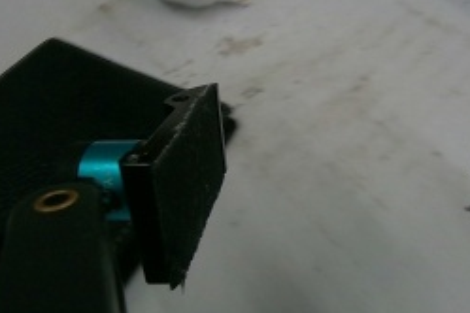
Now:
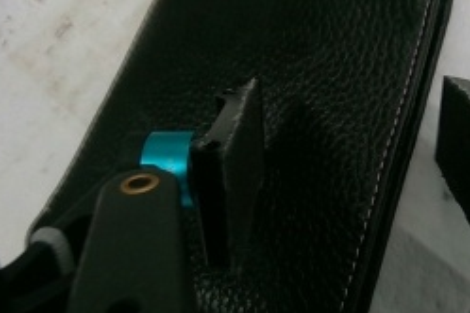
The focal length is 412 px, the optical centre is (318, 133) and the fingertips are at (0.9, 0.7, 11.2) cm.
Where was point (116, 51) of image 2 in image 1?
[312, 130]
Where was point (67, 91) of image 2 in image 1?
[258, 152]
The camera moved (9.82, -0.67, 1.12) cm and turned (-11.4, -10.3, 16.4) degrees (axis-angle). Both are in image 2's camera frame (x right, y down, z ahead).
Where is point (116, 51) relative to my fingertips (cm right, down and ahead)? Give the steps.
Same point in image 1: (312, 130)
Lens distortion: small
Corrected for the turn = (312, 130) rotated by (11.4, 10.3, -16.4) degrees = (374, 38)
Disparity in x = 374 - 116 = 258 px
Pixels from centre = 374 - 318 = 56 px
Depth = (focal length * move right - pixels from centre * move ahead) / disparity = (412 * 9.82 - 56 * 1.12) / 258 = (4045.84 - 62.72) / 258 = 3983.12 / 258 = 15.4 cm
Right of the camera = (x - centre x) * depth / focal length = (116 - 318) * 15.4 / 412 = -7.6 cm
Down from the camera = (y - centre y) * depth / focal length = (51 - 133) * 15.4 / 412 = -3.1 cm
Offset = (right, down, depth) - fingertips = (-7.6, -3.1, 15.4) - (0.9, 0.7, 11.2) = (-8.5, -3.8, 4.2) cm
Is that point where the fingertips would close? no
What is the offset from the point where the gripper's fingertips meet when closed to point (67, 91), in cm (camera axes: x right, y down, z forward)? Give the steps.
Same point in image 1: (258, 152)
Lens distortion: small
Corrected for the turn = (258, 152) rotated by (11.4, 10.3, -16.4) degrees = (328, 76)
Disparity in x = 328 - 67 = 261 px
Pixels from centre = 328 - 318 = 10 px
Depth = (focal length * move right - pixels from centre * move ahead) / disparity = (412 * 9.82 - 10 * 1.12) / 261 = (4045.84 - 11.2) / 261 = 4034.64 / 261 = 15.5 cm
Right of the camera: about -9.6 cm
Down from the camera: about -1.6 cm
Offset = (right, down, depth) - fingertips = (-9.6, -1.6, 15.5) - (0.9, 0.7, 11.2) = (-10.5, -2.3, 4.3) cm
Is that point where the fingertips would close? no
